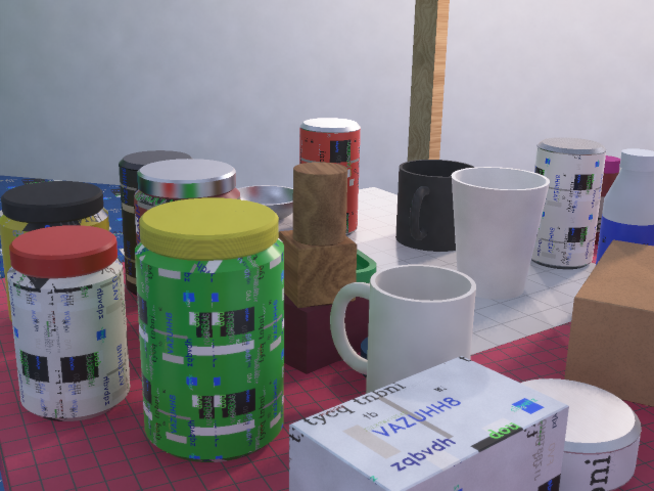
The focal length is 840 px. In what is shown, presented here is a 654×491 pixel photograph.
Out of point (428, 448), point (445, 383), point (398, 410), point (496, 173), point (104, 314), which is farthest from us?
point (496, 173)

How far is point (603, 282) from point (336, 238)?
19.7 centimetres

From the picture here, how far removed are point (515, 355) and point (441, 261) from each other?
218mm

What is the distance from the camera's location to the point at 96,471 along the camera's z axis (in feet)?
1.633

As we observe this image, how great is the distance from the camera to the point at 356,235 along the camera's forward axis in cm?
93.7

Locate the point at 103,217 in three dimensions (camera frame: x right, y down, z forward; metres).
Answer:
(-0.179, -0.023, 0.678)

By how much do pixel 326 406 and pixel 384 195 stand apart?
55.8 cm

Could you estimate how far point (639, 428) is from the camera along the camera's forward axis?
494mm

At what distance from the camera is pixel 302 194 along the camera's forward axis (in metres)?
0.597

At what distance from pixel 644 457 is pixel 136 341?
0.381 m

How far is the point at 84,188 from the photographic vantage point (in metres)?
0.689

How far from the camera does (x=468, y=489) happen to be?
15.93 inches

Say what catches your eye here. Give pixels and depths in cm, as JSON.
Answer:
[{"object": "cup", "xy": [497, 226], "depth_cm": 73.5}, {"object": "cylinder", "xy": [320, 204], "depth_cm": 59.5}, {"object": "mug", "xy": [408, 322], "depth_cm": 51.3}]

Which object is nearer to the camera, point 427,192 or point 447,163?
point 427,192

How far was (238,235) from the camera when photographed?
467 mm

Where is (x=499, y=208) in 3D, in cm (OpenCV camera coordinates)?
(14.8, -3.2, 72.8)

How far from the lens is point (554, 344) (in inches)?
26.69

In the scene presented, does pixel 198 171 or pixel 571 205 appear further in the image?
pixel 571 205
